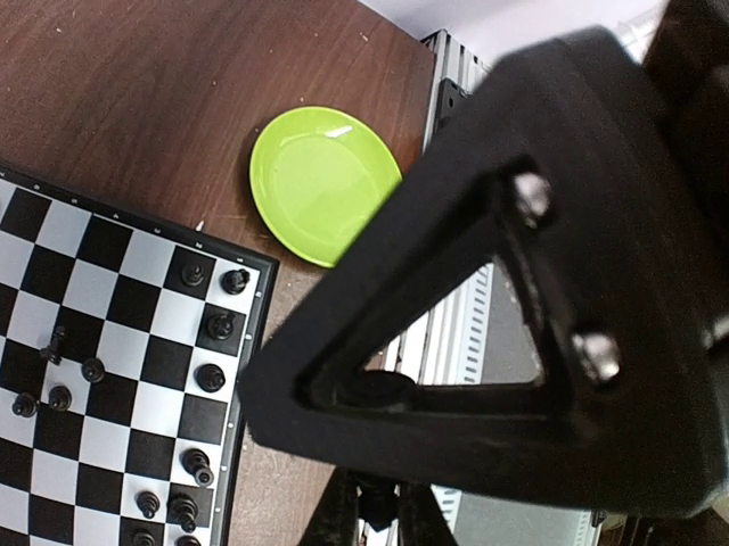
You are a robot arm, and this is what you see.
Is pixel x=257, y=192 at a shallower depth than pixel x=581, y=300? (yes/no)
No.
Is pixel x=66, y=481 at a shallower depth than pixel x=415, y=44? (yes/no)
Yes.
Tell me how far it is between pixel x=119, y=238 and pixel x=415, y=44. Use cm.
43.7 centimeters.
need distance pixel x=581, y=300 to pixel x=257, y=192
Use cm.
27.1 centimeters.
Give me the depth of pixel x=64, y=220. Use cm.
19.3 centimeters.
